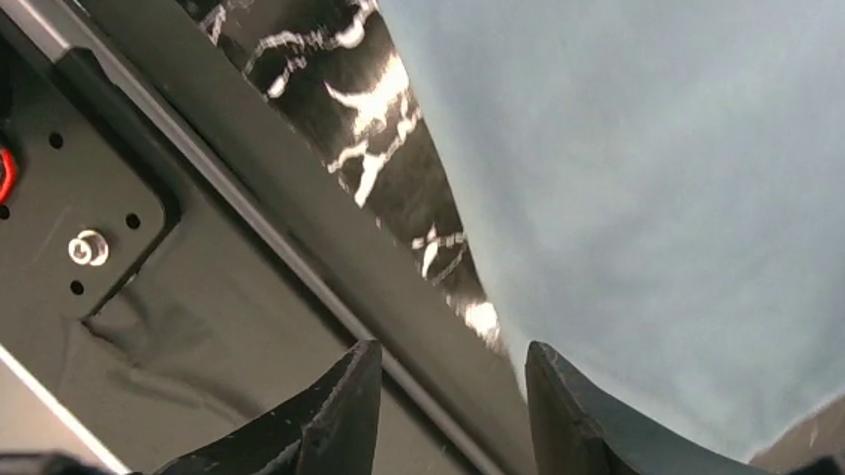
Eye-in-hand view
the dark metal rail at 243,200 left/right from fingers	7.9 cm to the left
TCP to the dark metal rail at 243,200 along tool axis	8.4 cm
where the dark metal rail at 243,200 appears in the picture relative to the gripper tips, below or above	above
